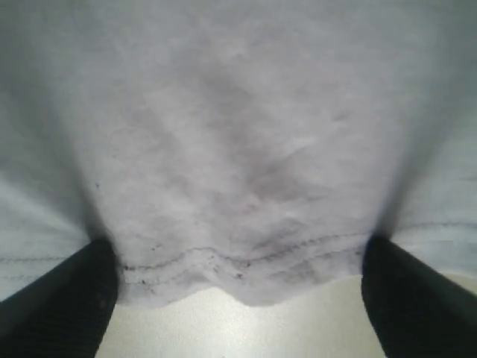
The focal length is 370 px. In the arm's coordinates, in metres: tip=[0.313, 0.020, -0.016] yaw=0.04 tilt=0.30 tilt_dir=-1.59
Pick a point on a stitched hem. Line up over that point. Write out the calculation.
Stitched hem: pixel (238, 268)
Spot straight below the gripper: (242, 267)
Offset right in the picture ≈ -0.001 m
Offset up in the picture ≈ 0.001 m
Picture right, in the arm's axes = (cos(yaw), sin(yaw)) = (cos(0.04), sin(0.04)) = (0.999, 0.040)
Picture up, in the arm's axes = (-sin(yaw), cos(yaw)) = (-0.040, 0.999)
Move = offset right × picture right + offset up × picture up = -0.001 × (0.999, 0.040) + 0.001 × (-0.040, 0.999) = (-0.001, 0.001) m
Target = tip + move = (0.313, 0.020) + (-0.001, 0.001) = (0.312, 0.021) m
Distance to move = √((-0.001)² + 0.001²) = 0.001 m
Lined up before moving (within 0.02 m)? 0.001 < 0.02, so yes
